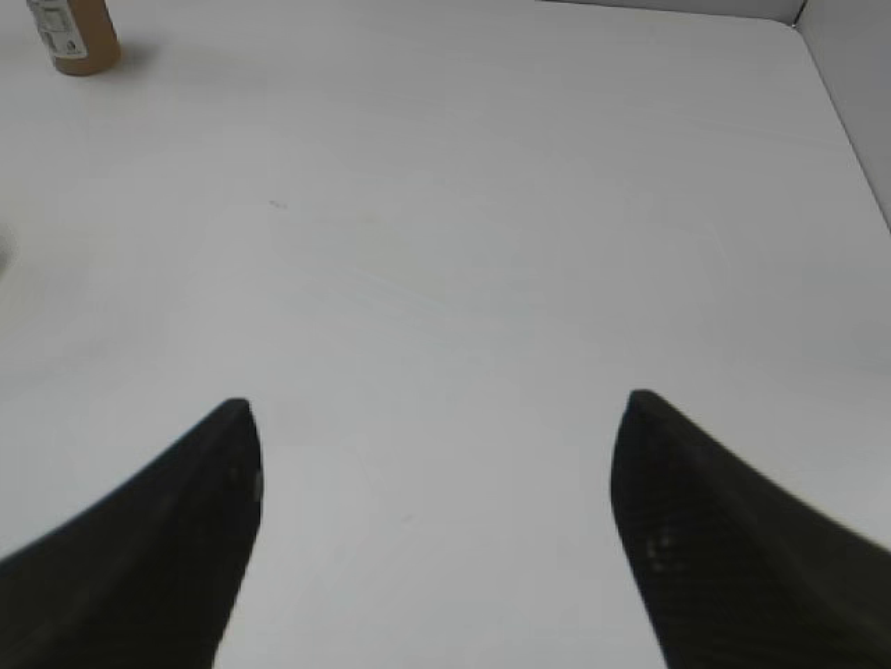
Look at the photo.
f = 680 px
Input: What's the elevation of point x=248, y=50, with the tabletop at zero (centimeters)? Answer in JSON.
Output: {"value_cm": 0.0}
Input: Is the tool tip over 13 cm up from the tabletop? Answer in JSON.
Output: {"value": true}
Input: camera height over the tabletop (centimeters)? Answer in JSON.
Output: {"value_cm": 31.7}
